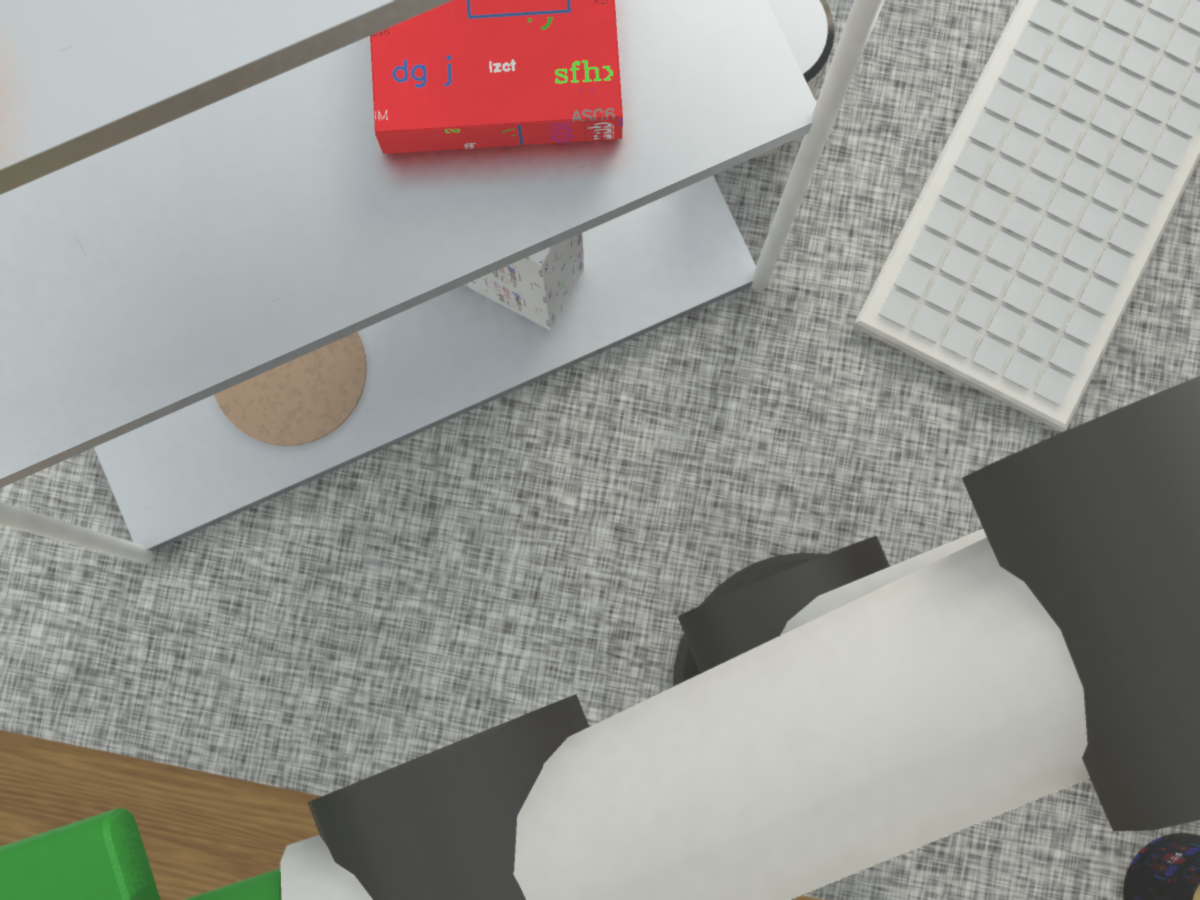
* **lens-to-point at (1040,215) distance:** 102.5 centimeters
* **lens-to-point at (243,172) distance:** 73.2 centimeters
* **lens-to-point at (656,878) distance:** 61.0 centimeters
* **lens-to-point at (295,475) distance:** 100.6 centimeters
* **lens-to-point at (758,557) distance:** 101.5 centimeters
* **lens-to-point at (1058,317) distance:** 101.5 centimeters
